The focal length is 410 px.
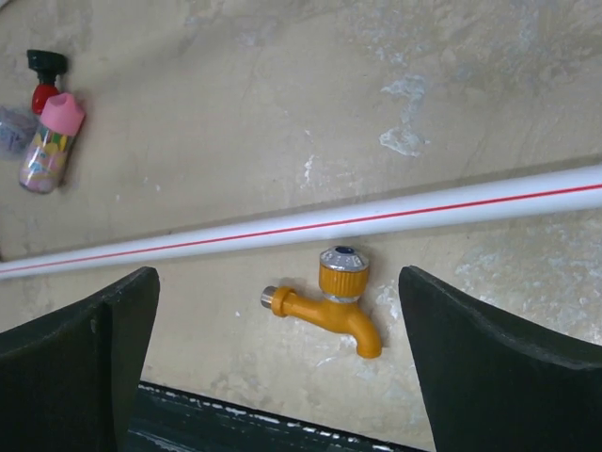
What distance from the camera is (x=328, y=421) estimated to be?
36.5cm

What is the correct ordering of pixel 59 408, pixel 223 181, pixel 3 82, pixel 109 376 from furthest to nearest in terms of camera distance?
pixel 3 82, pixel 223 181, pixel 109 376, pixel 59 408

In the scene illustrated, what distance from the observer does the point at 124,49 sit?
0.449 m

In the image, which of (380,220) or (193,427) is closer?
(380,220)

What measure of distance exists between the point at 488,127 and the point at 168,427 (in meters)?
0.451

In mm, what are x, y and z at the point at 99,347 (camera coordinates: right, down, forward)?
(-50, 30, 99)

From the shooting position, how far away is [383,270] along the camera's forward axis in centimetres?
32.7

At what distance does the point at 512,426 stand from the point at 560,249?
22.9 cm

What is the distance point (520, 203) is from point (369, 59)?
0.153 meters

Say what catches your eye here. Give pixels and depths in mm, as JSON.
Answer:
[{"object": "pink-capped bottle", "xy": [50, 141], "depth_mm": 476}]

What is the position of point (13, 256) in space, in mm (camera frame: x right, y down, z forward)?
(-450, 48, 614)

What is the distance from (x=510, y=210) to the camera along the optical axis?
260mm

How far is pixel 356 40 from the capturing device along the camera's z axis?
1.053 feet

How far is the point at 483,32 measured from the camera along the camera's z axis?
0.913 feet

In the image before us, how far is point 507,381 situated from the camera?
3.14 inches

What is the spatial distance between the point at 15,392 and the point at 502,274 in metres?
0.288

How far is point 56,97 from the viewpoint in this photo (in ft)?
1.532

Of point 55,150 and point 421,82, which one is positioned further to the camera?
point 55,150
